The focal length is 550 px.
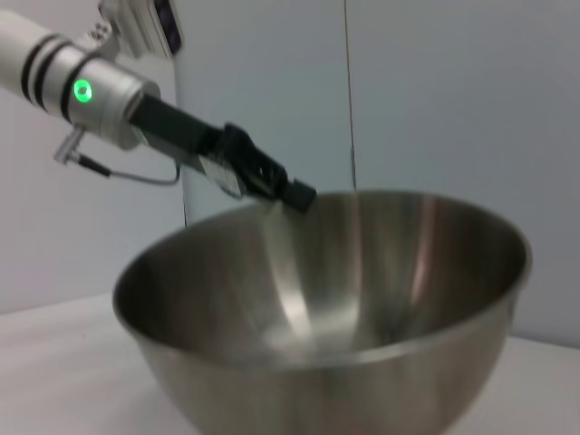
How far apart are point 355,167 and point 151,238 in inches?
16.24

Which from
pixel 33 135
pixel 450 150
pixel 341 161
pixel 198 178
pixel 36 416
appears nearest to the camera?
pixel 36 416

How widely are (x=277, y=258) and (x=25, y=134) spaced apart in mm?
531

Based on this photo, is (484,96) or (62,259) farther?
(62,259)

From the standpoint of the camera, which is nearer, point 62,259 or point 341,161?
point 341,161

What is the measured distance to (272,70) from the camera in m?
0.769

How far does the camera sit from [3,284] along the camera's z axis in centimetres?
76.8

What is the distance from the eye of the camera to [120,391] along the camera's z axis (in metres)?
0.484

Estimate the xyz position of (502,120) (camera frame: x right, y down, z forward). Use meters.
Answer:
(0.201, -0.096, 0.540)

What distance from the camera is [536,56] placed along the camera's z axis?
1.665 feet

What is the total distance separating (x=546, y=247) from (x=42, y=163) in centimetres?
66.9

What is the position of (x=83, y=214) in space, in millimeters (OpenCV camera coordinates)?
(-324, -7, 843)

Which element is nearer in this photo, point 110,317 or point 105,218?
point 110,317

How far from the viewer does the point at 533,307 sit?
543mm

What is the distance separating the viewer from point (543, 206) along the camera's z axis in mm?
522

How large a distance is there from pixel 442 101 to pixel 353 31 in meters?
0.152

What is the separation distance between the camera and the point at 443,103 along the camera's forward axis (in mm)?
583

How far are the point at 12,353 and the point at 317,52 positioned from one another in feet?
1.652

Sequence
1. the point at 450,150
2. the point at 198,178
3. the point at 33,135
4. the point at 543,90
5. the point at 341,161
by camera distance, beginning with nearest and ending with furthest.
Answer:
the point at 543,90, the point at 450,150, the point at 341,161, the point at 33,135, the point at 198,178

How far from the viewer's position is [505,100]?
1.754ft

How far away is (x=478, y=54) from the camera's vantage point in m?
0.549

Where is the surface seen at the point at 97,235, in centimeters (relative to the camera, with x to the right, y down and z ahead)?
(-31.0, 2.5, 86.1)

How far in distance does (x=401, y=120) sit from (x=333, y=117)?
0.347 ft
